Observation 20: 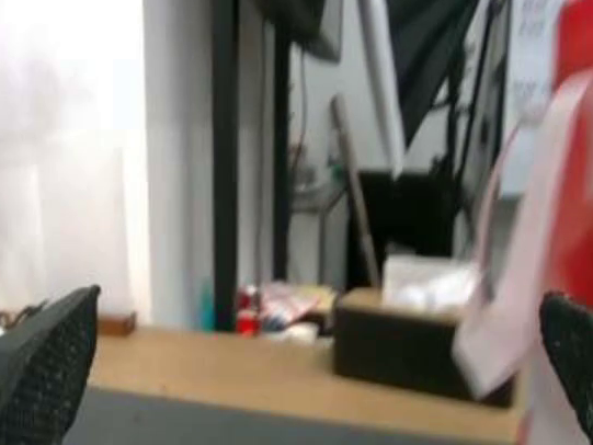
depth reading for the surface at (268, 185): 143.2cm.
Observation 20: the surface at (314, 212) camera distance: 189.1cm.
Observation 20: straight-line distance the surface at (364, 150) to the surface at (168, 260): 193.9cm.
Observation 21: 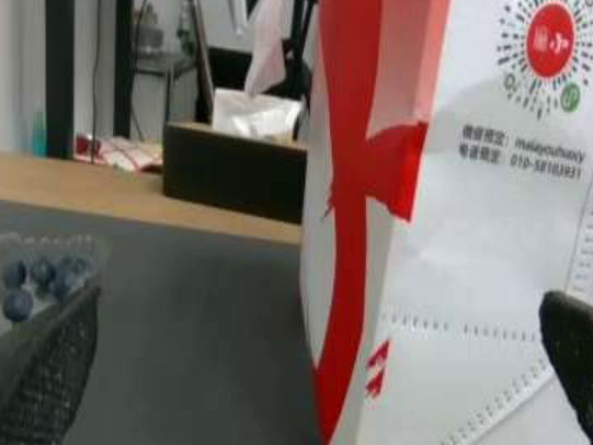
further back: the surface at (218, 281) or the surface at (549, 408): The surface at (218, 281).
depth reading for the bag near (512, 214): 22.6cm.
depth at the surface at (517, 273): 23.0cm.
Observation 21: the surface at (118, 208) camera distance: 67.0cm.
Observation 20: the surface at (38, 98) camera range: 85.6cm.
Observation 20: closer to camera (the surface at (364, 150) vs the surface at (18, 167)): The surface at (18, 167).
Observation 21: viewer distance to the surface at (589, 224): 23.0cm.
